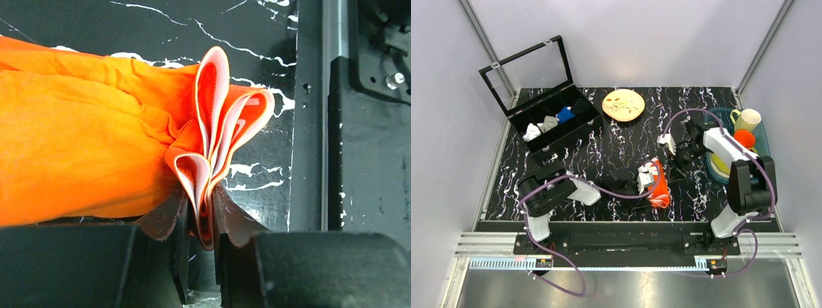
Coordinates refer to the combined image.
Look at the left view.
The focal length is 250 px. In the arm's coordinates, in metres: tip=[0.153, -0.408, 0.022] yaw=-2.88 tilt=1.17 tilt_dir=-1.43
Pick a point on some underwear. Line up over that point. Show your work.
Underwear: pixel (83, 147)
Where the gripper would land: (203, 188)
Error right in the picture ≈ -0.063 m
Error up in the picture ≈ 0.012 m
Picture right, in the arm's axes = (cos(yaw), sin(yaw)) = (cos(-2.88), sin(-2.88)) = (-0.966, -0.259)
Picture up, in the arm's axes = (-sin(yaw), cos(yaw)) = (0.259, -0.966)
Move = error right × picture right + error up × picture up = -0.063 × (-0.966, -0.259) + 0.012 × (0.259, -0.966) = (0.064, 0.005) m
New position = tip + move = (0.153, -0.408) + (0.064, 0.005) = (0.217, -0.403) m
Distance to move = √(0.064² + 0.005²) = 0.064 m
Lined up before the move (within 0.02 m)? 0.064 ≥ 0.02, so no
